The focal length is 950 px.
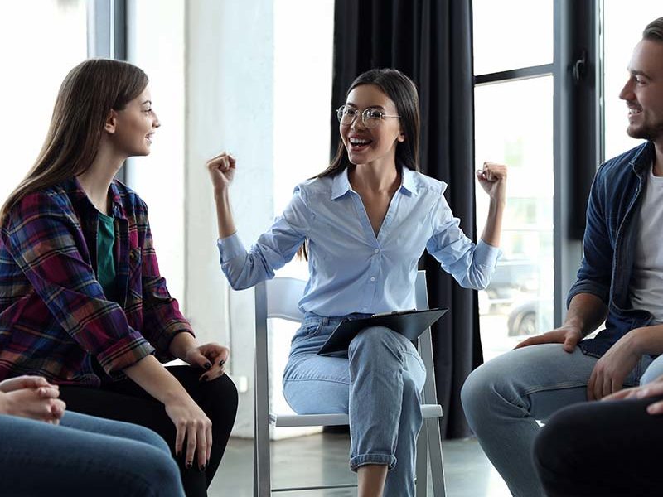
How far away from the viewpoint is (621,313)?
217 cm

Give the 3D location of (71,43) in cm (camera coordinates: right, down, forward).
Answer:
(-112, -89, 411)

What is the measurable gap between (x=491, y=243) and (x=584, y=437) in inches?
54.2

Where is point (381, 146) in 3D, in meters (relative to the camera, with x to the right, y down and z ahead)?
(0.14, -0.28, 2.57)

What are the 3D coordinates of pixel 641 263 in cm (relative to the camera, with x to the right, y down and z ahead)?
(72, 4, 217)

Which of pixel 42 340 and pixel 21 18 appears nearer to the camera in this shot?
pixel 42 340

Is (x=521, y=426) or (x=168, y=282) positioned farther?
(x=168, y=282)

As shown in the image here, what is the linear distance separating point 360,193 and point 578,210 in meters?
1.25

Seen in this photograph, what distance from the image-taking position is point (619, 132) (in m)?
3.46

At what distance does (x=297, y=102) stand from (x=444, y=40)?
2.23 feet

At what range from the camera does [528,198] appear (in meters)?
3.90

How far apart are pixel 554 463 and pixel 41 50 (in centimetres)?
334

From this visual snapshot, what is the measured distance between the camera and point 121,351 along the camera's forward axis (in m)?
1.90

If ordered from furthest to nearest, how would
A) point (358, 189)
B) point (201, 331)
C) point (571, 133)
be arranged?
point (201, 331) → point (571, 133) → point (358, 189)

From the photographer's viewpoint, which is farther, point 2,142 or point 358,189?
point 2,142

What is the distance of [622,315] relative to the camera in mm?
2164

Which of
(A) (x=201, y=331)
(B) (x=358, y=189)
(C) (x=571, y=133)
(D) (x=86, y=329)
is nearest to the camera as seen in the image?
(D) (x=86, y=329)

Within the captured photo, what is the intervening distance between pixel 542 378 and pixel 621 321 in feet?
0.79

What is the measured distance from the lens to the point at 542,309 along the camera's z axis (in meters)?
3.90

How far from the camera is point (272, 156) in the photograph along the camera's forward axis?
3920 millimetres

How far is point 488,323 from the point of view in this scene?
4.15 meters

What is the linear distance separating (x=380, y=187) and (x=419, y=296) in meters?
0.32

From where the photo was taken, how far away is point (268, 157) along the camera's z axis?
393 centimetres
